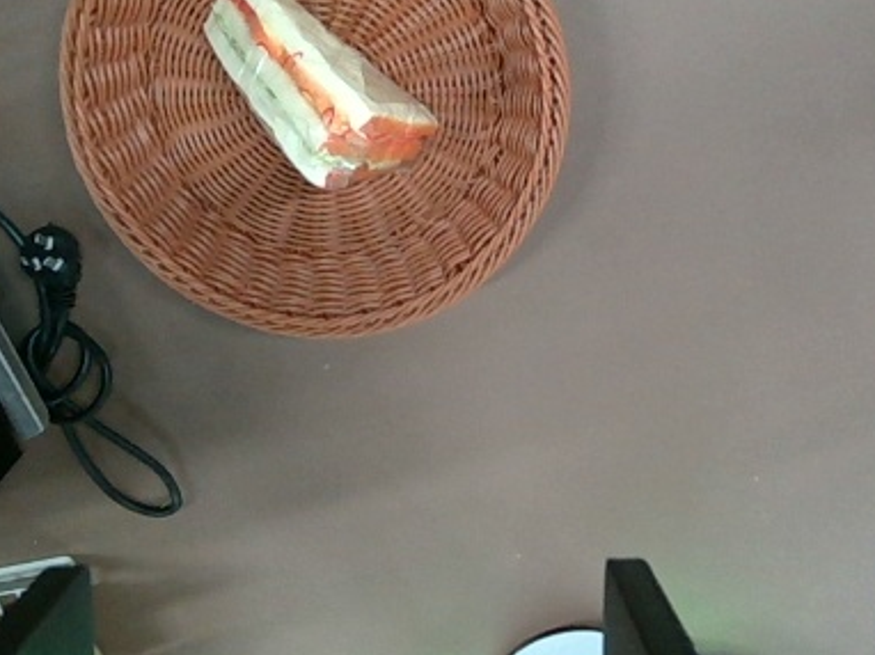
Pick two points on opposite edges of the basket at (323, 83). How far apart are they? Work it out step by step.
True size ≈ 29.1 cm
Endpoints: (62, 83), (566, 83)
Size in pixels = 566 - 62 = 504 px
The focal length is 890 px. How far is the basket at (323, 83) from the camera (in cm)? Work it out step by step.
Distance = focal length * true size / size in pixels = 890 * 29.1 / 504 = 51.4 cm
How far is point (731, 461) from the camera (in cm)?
65.2
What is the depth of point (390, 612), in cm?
68.5
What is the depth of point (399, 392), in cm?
62.9
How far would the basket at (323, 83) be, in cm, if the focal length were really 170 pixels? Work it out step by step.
Distance = focal length * true size / size in pixels = 170 * 29.1 / 504 = 9.8 cm
